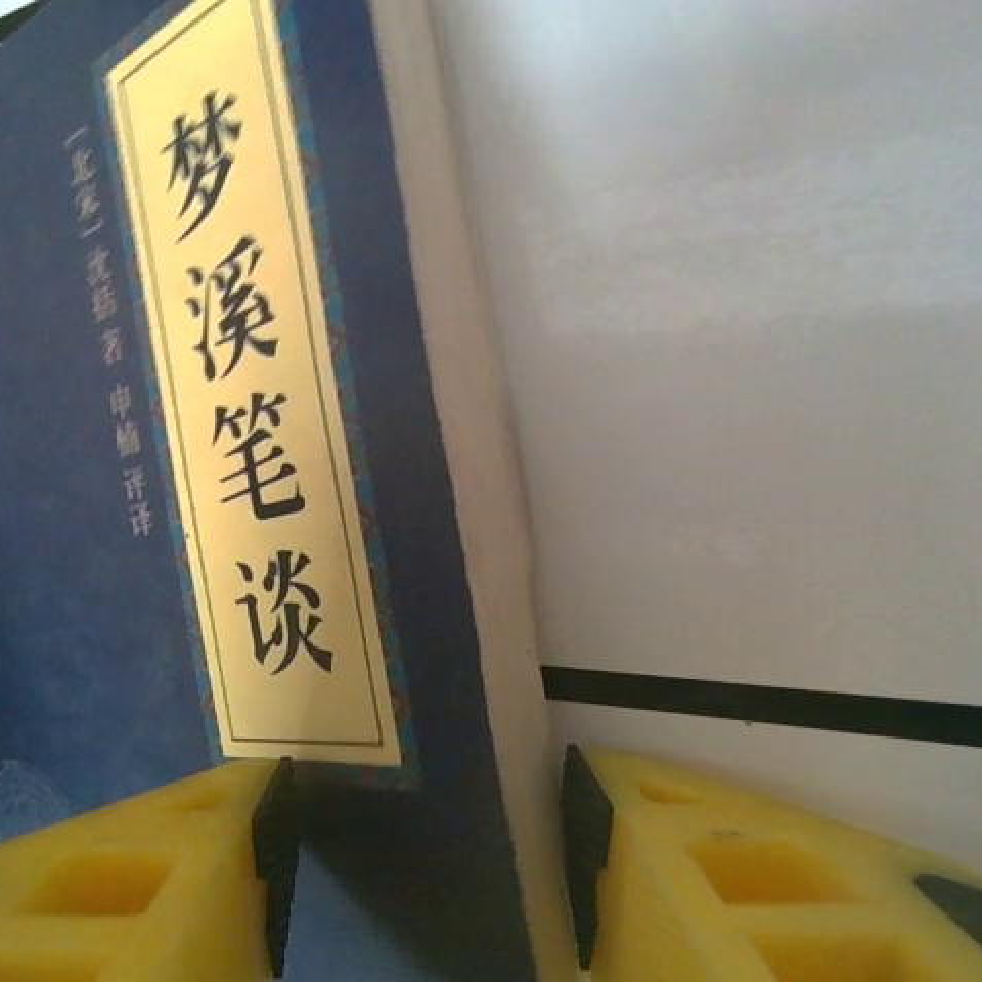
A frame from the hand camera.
Query: tcp to the book @ (25, 512) along the approach axis, how far
[cm] Digits only.
Result: 4.2
Query: How far to the side of the end effector does the book @ (25, 512) lie? [cm]
Result: left 6.2
